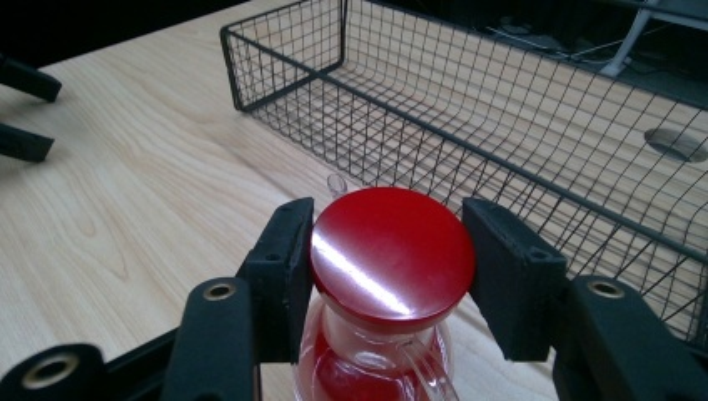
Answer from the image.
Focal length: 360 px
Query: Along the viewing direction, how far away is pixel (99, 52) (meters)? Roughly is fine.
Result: 0.42
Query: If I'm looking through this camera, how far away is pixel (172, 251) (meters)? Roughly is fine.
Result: 0.24
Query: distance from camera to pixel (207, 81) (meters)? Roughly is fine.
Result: 0.38
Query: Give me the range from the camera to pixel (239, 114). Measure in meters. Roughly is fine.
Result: 0.34
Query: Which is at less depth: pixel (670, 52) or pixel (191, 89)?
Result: pixel (191, 89)
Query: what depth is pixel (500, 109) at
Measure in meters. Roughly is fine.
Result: 0.35
